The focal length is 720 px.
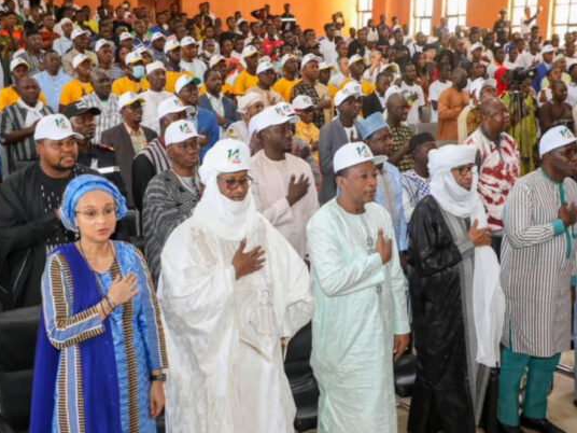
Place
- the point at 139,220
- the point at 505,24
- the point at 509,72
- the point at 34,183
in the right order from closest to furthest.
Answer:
1. the point at 34,183
2. the point at 139,220
3. the point at 509,72
4. the point at 505,24

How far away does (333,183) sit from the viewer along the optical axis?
6.31 meters

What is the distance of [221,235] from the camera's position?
11.0 feet

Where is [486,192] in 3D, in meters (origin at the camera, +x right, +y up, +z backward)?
(1.55, 0.19, -5.66)

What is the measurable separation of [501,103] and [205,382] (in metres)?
3.64

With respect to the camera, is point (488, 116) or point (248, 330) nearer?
point (248, 330)

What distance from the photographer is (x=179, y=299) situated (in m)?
3.23

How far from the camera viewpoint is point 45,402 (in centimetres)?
290

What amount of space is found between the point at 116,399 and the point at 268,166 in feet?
8.38

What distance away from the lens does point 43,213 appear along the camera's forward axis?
402cm

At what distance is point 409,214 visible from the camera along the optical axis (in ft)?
18.2

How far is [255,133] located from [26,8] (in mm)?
15854

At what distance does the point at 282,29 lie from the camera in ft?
67.2

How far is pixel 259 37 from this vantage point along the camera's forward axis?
59.6 feet

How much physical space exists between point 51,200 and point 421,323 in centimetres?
219

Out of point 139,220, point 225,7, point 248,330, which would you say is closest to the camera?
point 248,330

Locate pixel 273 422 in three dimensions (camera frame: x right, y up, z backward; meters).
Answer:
(-0.07, -0.96, -3.35)

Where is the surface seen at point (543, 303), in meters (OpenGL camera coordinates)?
(1.56, -0.53, -4.42)

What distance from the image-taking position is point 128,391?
9.90 feet

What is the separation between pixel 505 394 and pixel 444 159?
5.36ft

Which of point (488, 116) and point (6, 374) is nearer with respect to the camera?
point (6, 374)

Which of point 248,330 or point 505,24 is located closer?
point 248,330

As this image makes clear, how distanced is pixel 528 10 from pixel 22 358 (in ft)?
73.4
